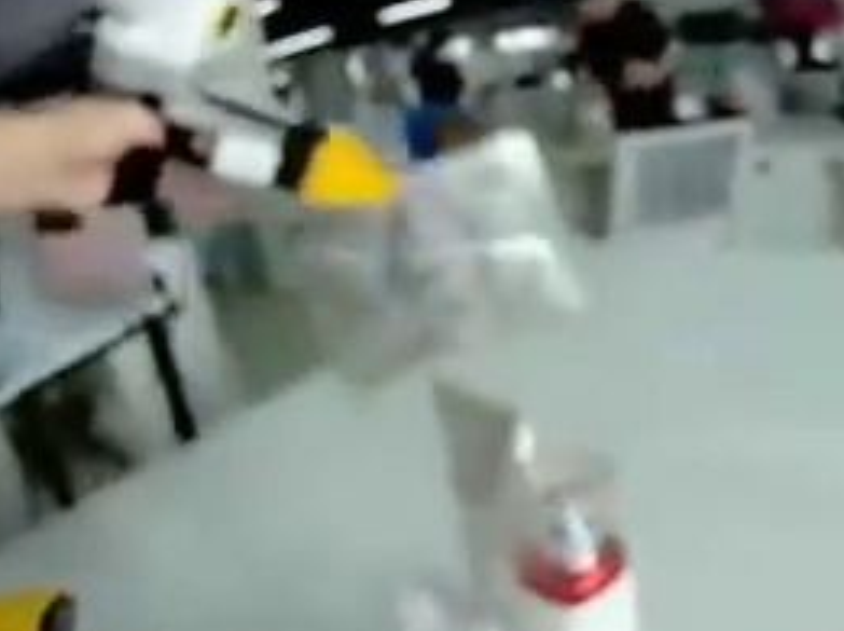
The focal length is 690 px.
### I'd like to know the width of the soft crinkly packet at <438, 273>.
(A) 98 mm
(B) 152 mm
A

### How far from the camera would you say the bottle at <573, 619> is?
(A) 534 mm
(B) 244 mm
B

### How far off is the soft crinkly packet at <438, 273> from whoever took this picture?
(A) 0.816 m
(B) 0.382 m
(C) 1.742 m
B

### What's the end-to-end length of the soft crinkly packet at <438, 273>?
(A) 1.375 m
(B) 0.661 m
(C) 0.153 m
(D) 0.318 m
C

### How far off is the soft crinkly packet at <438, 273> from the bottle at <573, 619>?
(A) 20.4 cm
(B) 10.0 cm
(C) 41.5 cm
A

